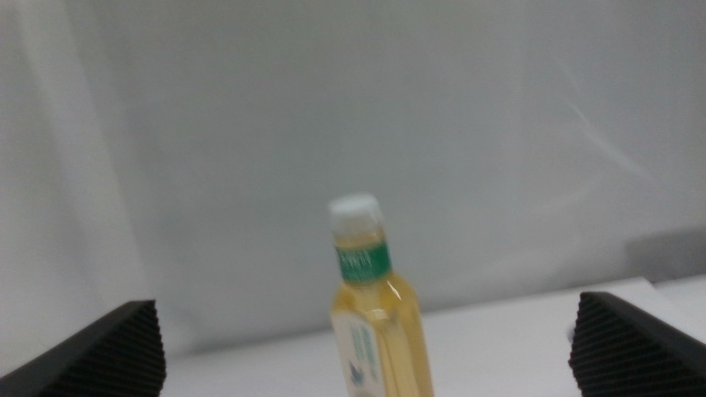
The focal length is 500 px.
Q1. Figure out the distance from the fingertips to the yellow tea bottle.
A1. 24.9 cm

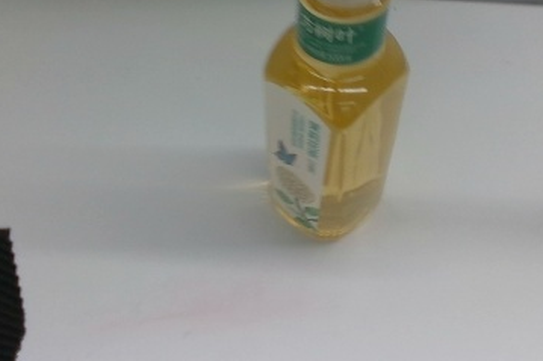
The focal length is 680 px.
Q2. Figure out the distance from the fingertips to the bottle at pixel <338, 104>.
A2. 18.9 cm

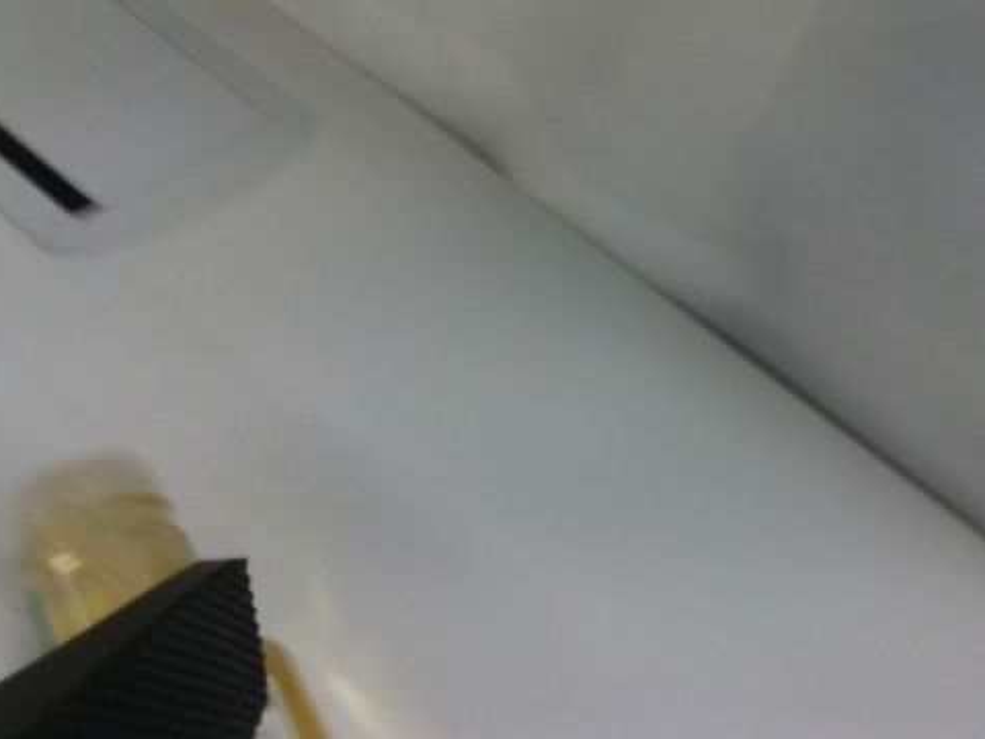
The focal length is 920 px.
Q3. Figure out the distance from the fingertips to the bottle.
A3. 23.4 cm

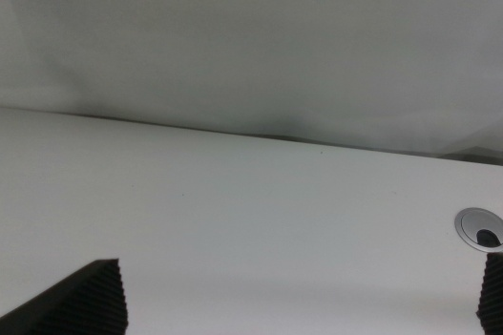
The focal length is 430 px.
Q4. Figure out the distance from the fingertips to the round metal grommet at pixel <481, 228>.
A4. 37.5 cm

